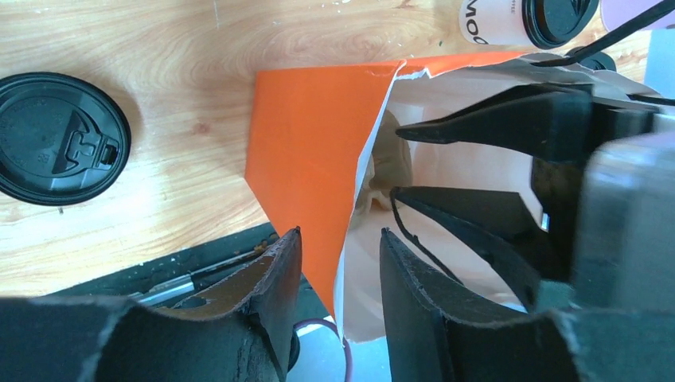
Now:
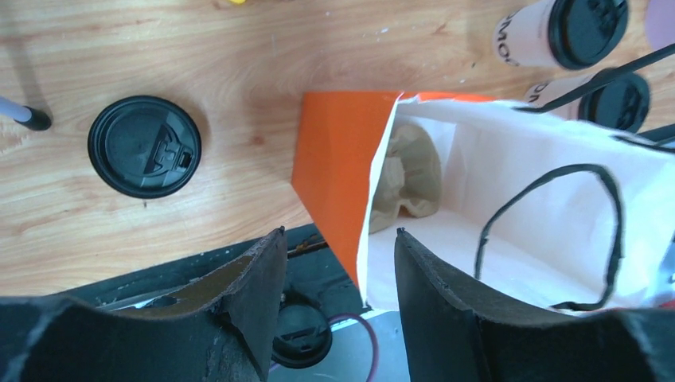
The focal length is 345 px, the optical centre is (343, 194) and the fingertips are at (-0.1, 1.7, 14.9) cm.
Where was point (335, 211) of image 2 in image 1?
[306, 207]
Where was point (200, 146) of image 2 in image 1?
[128, 137]
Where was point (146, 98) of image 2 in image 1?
[49, 76]
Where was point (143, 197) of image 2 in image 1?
[54, 204]
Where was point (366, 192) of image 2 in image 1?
[353, 184]
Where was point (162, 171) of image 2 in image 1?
[79, 169]
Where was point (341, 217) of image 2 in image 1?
[315, 214]
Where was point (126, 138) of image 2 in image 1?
[24, 129]
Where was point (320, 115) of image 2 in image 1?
[281, 97]
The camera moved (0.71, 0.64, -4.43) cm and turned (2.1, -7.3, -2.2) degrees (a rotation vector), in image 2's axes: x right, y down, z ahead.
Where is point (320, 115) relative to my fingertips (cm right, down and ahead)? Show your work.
Match in image 1: (281, 97)
Lens distortion: small
Without the rotation = (281, 97) rotated by (-2.1, 7.3, 2.2) degrees = (329, 110)
Shift in x = 329 - 320 = 9 px, too small to triangulate
Estimated depth ≈ 31.3 cm
Right of the camera = (x - centre x) * depth / focal length = (320 - 343) * 31.3 / 345 = -2.1 cm
Down from the camera = (y - centre y) * depth / focal length = (115 - 194) * 31.3 / 345 = -7.2 cm
From the fingertips = (right, down, depth) - fingertips = (-2.1, -7.2, 31.3) - (-0.1, 1.7, 14.9) = (-2.0, -8.9, 16.4) cm
Between the fingers? no
